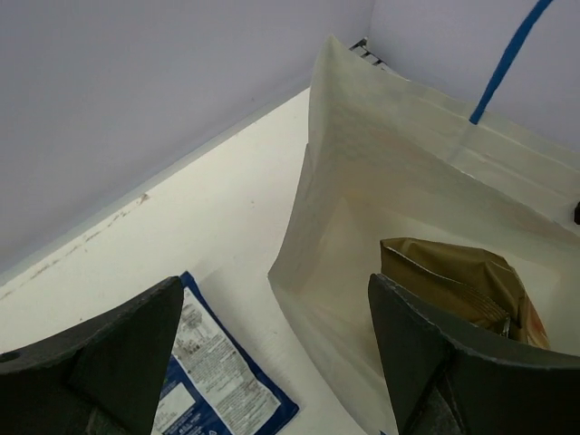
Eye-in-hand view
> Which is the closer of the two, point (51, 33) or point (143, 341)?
Point (143, 341) is closer.
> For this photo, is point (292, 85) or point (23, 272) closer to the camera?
Point (23, 272) is closer.
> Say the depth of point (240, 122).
57.2 cm from the camera.
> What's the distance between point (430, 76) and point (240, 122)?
About 33.9 cm apart.
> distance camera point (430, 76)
61.2 cm.
